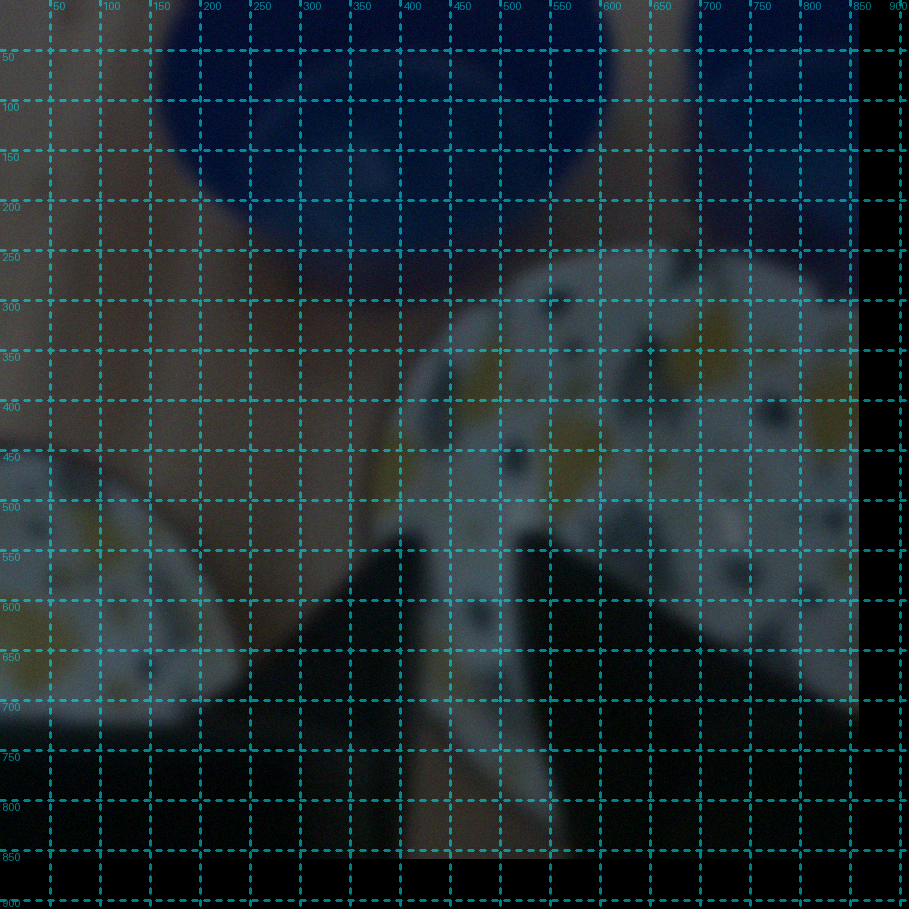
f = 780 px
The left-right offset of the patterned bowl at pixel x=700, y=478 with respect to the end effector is 6 cm to the right.
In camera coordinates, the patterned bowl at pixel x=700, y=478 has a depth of 19 cm.
